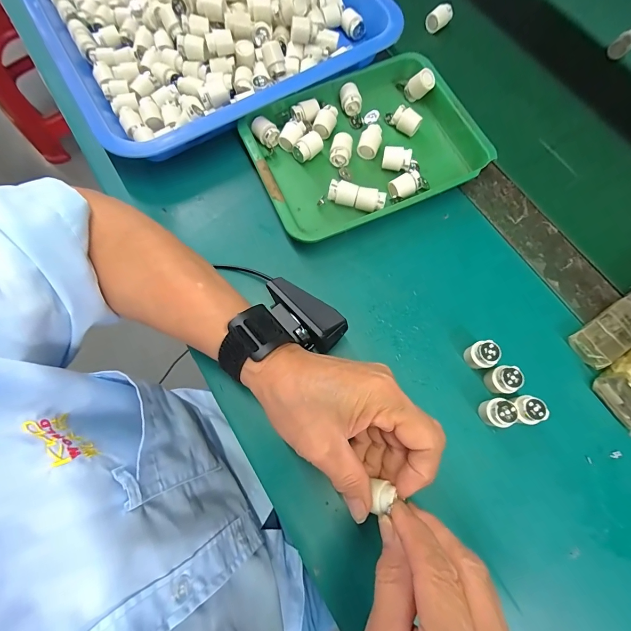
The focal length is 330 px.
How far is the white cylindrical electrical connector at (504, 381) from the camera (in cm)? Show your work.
Edge pixels: (483, 380), (524, 380)
Real size ≈ 3.4 cm
Size in the image = 524 - 483 = 41 px
Distance from the camera = focal length · real size / size in the image = 330 · 3.4 / 41 = 27.4 cm
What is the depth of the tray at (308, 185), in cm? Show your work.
Edge pixels: (263, 185), (464, 107)
Real size ≈ 21.6 cm
Size in the image = √((464 - 263)² + (185 - 107)²) = 216 px
Distance from the camera = focal length · real size / size in the image = 330 · 21.6 / 216 = 33.0 cm
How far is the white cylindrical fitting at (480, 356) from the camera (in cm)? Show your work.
Edge pixels: (463, 354), (501, 354)
Real size ≈ 3.2 cm
Size in the image = 501 - 463 = 38 px
Distance from the camera = focal length · real size / size in the image = 330 · 3.2 / 38 = 27.8 cm
